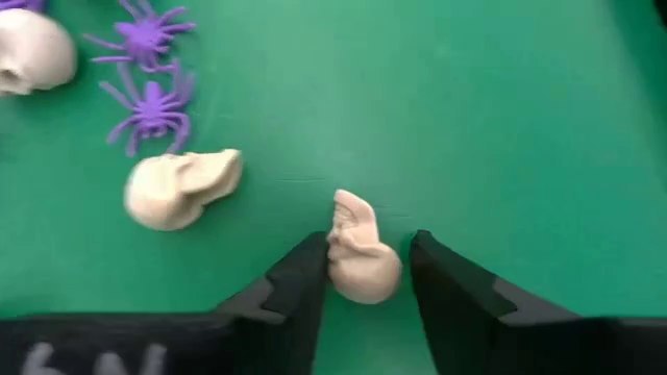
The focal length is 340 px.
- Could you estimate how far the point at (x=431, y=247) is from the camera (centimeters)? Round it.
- 9 centimeters
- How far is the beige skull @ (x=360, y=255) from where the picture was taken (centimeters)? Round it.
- 10 centimeters
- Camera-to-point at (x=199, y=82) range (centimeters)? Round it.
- 12 centimeters
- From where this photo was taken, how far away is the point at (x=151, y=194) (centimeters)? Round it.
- 10 centimeters
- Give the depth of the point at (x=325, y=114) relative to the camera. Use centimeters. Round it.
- 12 centimeters
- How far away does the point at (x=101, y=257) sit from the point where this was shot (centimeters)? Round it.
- 11 centimeters
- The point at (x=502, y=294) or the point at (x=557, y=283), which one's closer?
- The point at (x=502, y=294)
